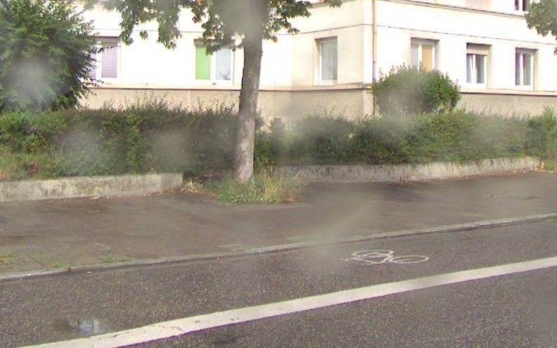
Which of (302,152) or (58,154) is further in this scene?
(302,152)

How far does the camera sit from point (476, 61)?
2934 cm

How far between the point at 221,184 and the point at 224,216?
1.68m

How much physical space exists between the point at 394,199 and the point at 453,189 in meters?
2.18

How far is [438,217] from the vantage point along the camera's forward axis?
988 centimetres

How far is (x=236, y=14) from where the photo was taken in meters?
12.0

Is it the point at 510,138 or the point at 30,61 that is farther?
the point at 510,138

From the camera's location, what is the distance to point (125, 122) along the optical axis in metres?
11.0

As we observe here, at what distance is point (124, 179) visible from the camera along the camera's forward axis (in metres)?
11.0

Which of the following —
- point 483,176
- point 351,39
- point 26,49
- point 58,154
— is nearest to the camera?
point 58,154

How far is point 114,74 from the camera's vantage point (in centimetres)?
2548

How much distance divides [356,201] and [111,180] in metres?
3.83

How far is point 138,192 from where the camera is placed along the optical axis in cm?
1089

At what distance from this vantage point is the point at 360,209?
33.4 ft

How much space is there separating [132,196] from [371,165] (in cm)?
576

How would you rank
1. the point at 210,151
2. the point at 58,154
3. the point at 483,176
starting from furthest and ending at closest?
the point at 483,176, the point at 210,151, the point at 58,154

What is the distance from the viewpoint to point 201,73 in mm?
26626

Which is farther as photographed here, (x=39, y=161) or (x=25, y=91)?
(x=25, y=91)

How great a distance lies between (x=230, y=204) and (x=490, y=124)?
8590 millimetres

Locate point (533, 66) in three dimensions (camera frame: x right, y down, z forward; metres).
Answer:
(10.68, -4.43, 30.95)

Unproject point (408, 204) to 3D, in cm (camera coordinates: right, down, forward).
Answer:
(192, 42, 1097)

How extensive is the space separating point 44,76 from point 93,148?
3.79 metres

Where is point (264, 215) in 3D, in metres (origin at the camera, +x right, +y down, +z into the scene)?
(-0.22, 0.52, 9.46)
